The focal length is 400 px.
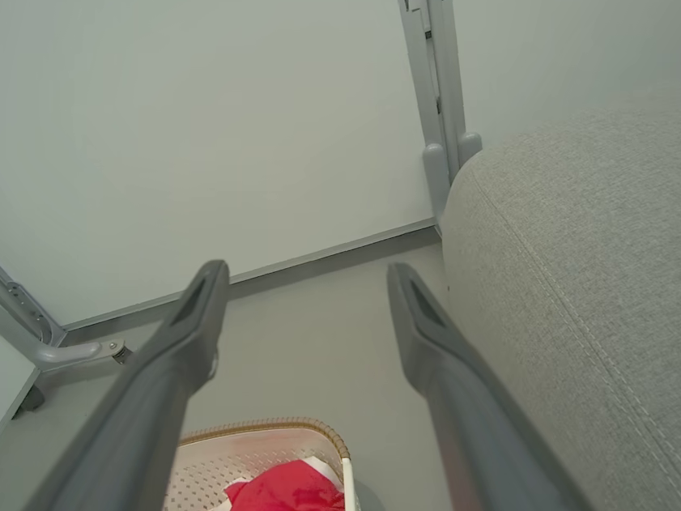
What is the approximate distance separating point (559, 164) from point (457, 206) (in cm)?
11.2

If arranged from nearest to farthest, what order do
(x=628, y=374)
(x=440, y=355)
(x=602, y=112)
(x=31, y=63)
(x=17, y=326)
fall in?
(x=440, y=355), (x=628, y=374), (x=602, y=112), (x=31, y=63), (x=17, y=326)

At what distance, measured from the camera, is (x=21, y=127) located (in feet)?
2.098

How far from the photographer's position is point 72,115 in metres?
0.641

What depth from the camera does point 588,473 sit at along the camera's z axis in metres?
0.245

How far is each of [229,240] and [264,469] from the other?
0.459m

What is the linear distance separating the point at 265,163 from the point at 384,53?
0.918 ft

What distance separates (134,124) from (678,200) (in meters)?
0.734

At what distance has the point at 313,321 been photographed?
804 millimetres

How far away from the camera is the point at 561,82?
71.1 cm

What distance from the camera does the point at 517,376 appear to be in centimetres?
31.9

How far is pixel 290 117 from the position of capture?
0.693 metres

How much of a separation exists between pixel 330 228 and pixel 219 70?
37.2cm

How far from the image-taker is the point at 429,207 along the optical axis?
32.64 inches

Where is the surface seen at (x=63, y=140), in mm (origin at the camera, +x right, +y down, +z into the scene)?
(-507, -211, 662)

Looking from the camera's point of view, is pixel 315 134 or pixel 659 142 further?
pixel 315 134

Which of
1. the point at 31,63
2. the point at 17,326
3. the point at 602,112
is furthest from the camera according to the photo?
the point at 17,326

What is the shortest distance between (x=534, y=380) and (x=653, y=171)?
7.30 inches

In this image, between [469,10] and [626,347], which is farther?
[469,10]

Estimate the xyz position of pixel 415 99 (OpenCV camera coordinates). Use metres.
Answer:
(0.131, -0.273, 0.702)

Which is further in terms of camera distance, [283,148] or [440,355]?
[283,148]

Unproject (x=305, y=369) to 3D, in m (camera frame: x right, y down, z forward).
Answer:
(-0.063, 0.205, 0.714)

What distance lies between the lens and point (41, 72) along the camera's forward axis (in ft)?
1.952
